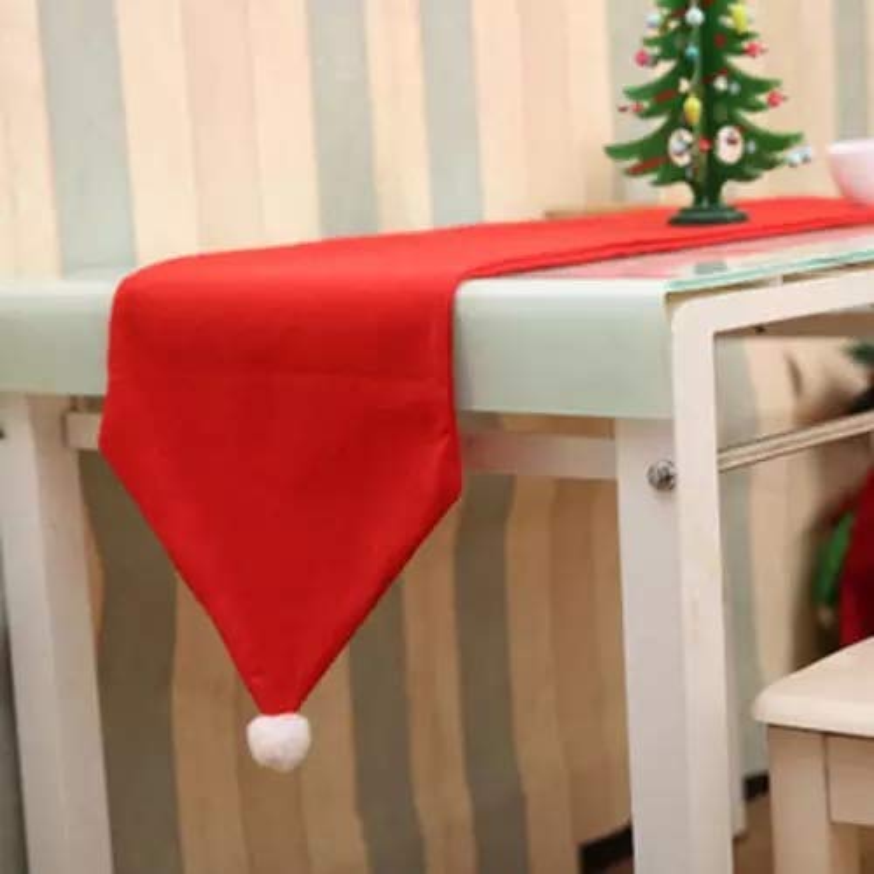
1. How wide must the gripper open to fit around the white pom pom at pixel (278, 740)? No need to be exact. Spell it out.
Six centimetres.
